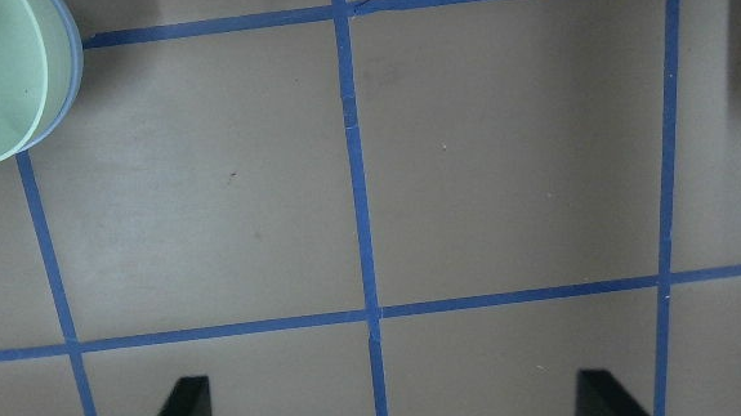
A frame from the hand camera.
the green bowl near column 5, row 53 lateral offset from jaws: left by 25.0 centimetres
vertical aim offset for the green bowl near column 5, row 53, gripper frame: up by 11.0 centimetres
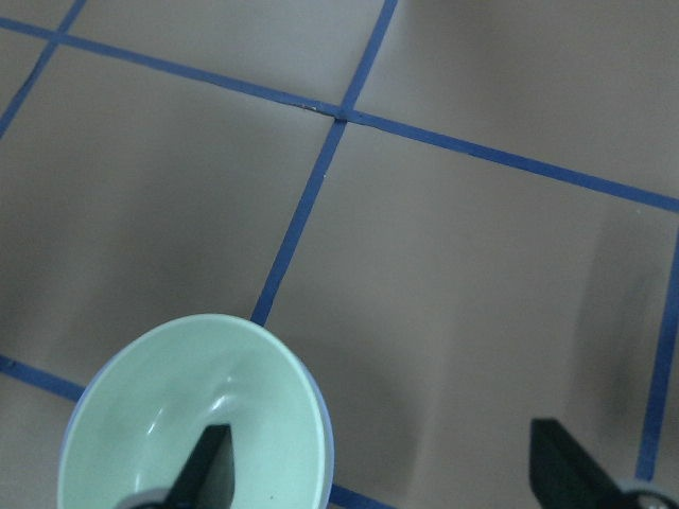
the green bowl near column 204, row 370 lateral offset from jaws: left by 9.1 centimetres
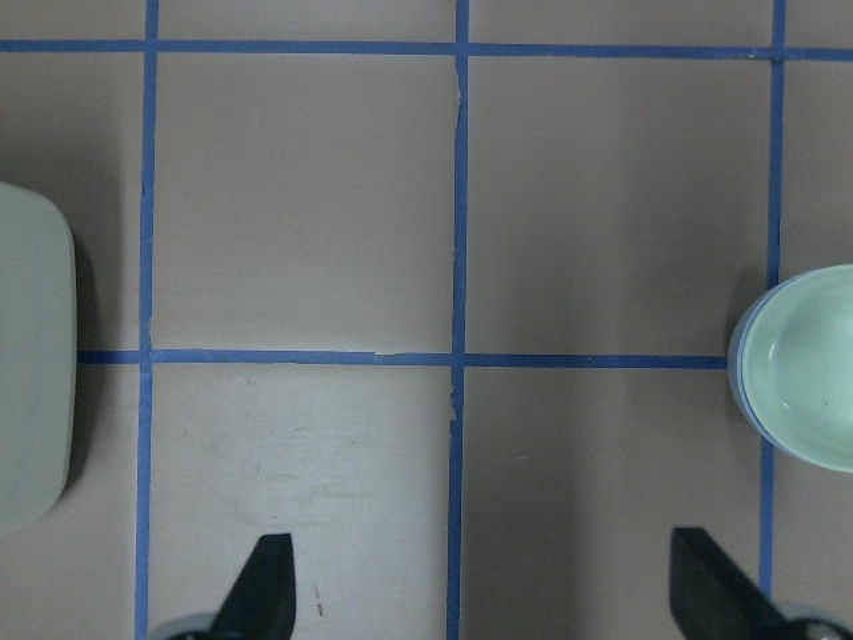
the green bowl near column 792, row 340 lateral offset from jaws: right by 25.9 centimetres
